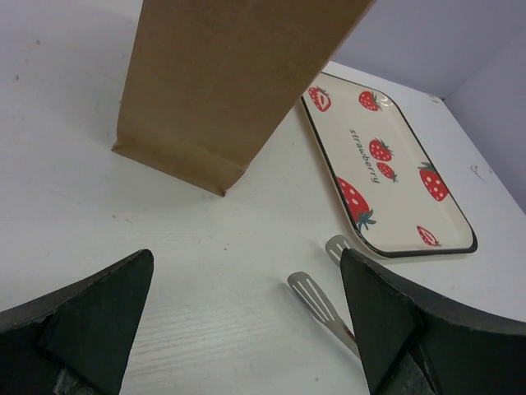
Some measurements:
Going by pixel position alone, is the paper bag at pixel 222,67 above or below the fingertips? Above.
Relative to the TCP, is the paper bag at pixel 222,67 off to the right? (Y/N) N.
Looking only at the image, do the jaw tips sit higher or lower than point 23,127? Lower.
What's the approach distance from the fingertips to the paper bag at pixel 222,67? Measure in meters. About 0.14 meters.
